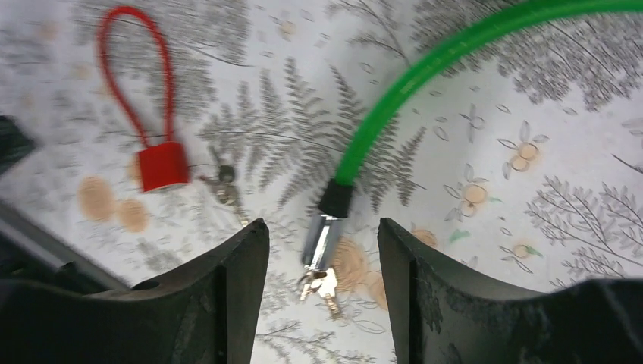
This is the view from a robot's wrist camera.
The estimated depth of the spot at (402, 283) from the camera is 10 cm.
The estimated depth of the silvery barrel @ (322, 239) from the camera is 20 cm.
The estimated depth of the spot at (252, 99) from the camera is 22 cm.
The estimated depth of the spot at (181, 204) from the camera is 25 cm.
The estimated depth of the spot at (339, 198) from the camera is 20 cm.
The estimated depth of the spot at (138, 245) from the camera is 27 cm.
